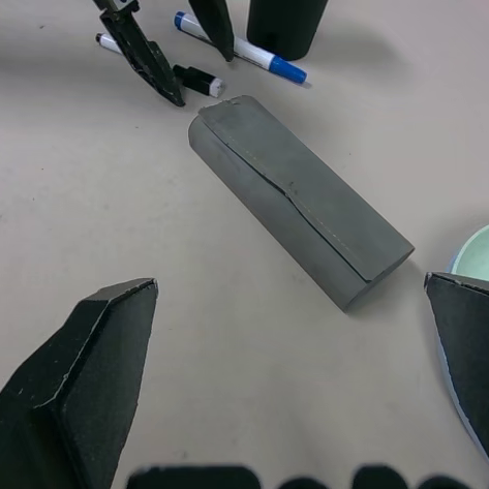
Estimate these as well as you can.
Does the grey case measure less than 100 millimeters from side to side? Yes.
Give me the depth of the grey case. I'd estimate 216 millimeters.
